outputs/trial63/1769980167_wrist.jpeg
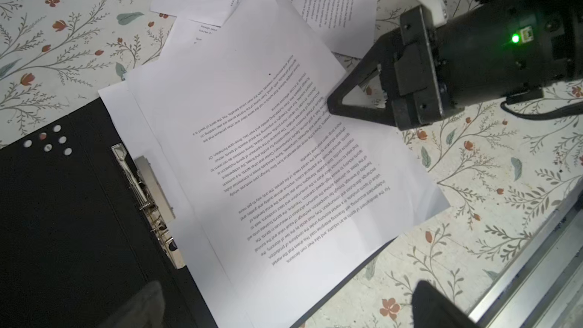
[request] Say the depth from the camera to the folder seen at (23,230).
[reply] 243 mm
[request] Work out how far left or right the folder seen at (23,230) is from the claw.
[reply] 250 mm to the left
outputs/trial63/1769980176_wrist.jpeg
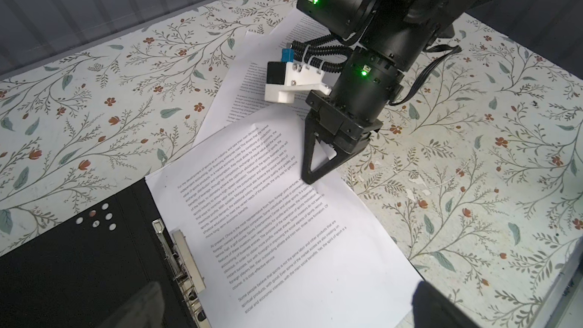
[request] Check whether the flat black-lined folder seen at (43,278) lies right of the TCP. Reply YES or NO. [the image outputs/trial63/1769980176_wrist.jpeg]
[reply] NO
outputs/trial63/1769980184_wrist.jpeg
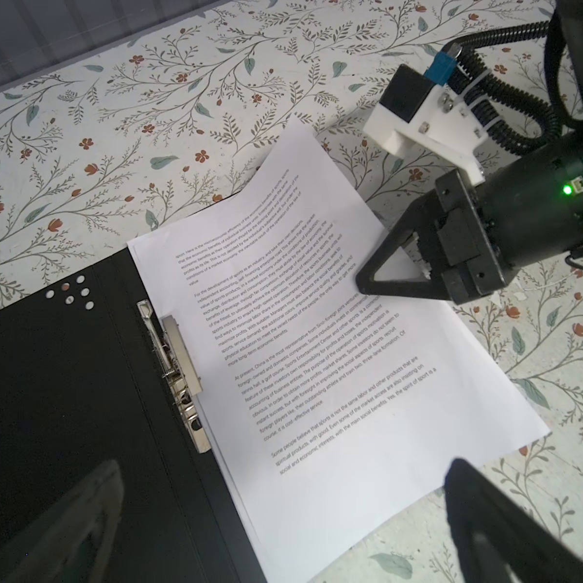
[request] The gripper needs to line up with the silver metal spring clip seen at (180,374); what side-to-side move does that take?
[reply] 82 mm to the left
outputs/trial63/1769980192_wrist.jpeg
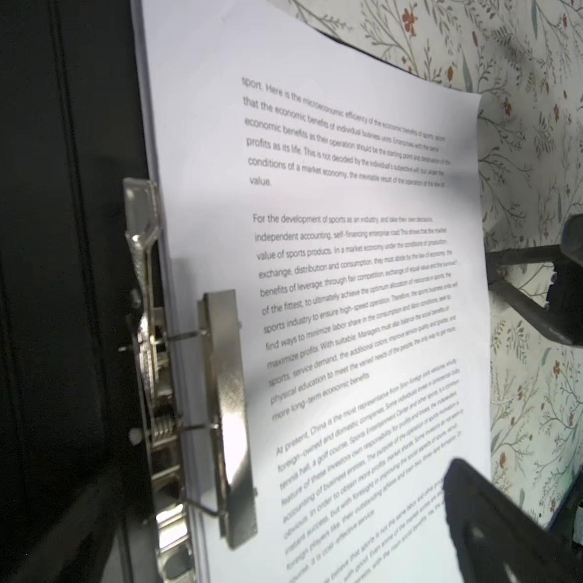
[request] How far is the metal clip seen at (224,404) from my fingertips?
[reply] 26 mm
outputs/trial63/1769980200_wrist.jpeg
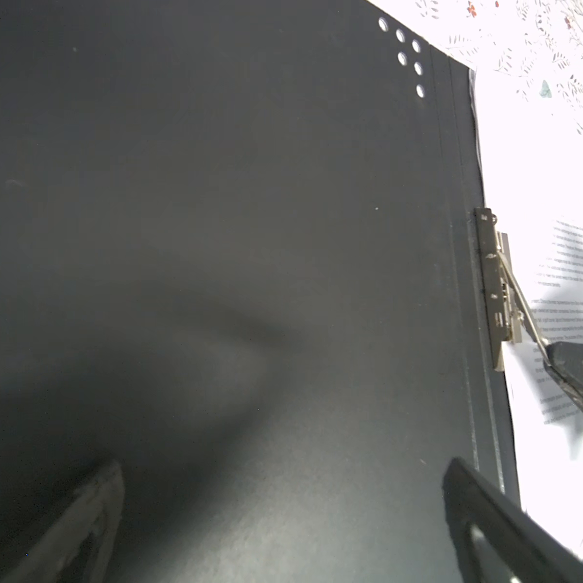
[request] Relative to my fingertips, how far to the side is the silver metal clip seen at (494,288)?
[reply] 137 mm to the right
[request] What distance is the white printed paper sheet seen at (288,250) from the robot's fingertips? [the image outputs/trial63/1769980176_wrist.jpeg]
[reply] 214 mm
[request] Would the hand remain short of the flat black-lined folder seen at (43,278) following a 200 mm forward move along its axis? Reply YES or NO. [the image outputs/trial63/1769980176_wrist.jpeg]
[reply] NO
